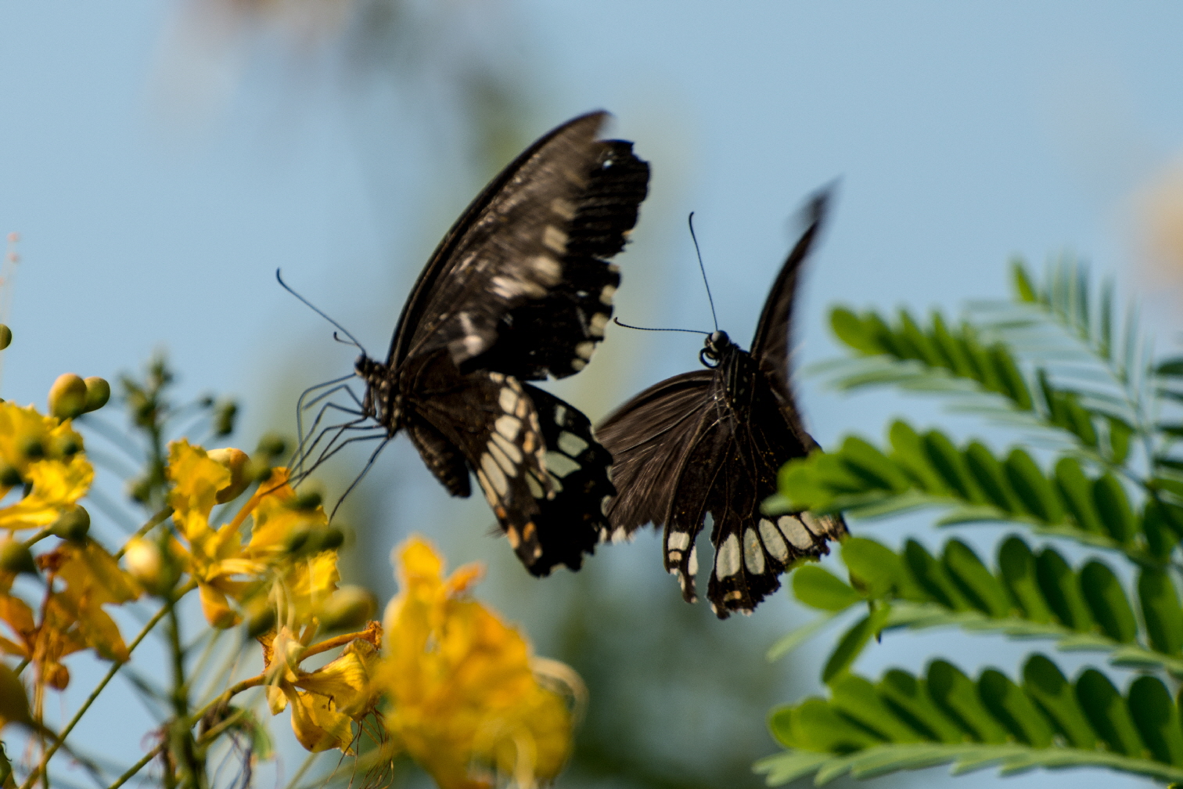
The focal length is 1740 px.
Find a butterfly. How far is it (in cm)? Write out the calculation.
Location: (519, 336)
Edges: (519, 556), (564, 123)
Size in pixels = √((564 − 519)² + (556 − 123)²) = 435 px
Physical size ≈ 8.1 cm
Distance from the camera = focal length × physical size ÷ size in pixels = 1740 × 8.1 ÷ 435 = 32.4 cm
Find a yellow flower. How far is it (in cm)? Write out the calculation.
Location: (249, 556)
Edges: (170, 444), (314, 627)
Size in pixels = √((314 − 170)² + (627 − 444)²) = 233 px
Physical size ≈ 3.3 cm
Distance from the camera = focal length × physical size ÷ size in pixels = 1740 × 3.3 ÷ 233 = 24.6 cm
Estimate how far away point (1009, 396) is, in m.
0.215
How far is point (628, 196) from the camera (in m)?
0.305
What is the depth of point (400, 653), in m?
0.213
